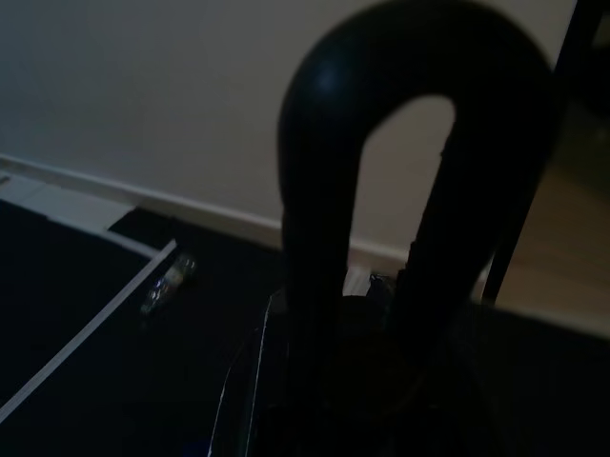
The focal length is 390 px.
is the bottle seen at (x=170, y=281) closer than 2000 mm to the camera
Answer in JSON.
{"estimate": true}
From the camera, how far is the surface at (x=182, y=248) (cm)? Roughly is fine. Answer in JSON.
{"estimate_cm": 109}
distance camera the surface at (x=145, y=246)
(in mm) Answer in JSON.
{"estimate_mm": 1110}
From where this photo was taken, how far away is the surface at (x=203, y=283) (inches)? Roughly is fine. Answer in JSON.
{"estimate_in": 39}
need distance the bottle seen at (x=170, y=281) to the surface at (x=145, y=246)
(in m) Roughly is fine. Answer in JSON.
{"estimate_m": 0.21}
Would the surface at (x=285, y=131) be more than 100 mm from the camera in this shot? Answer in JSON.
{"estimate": false}
